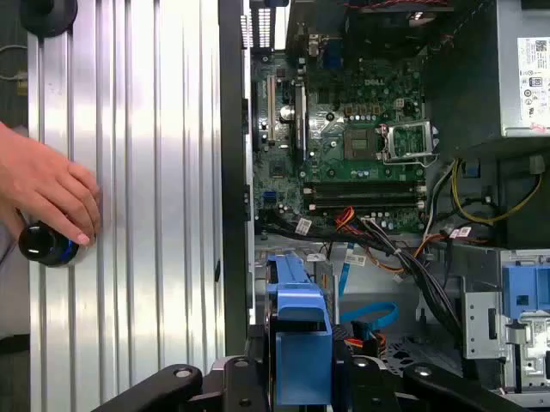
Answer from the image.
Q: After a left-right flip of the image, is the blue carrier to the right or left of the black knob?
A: left
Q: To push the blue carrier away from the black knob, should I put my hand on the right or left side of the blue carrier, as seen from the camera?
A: left
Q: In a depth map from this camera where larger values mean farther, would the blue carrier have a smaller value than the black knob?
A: yes
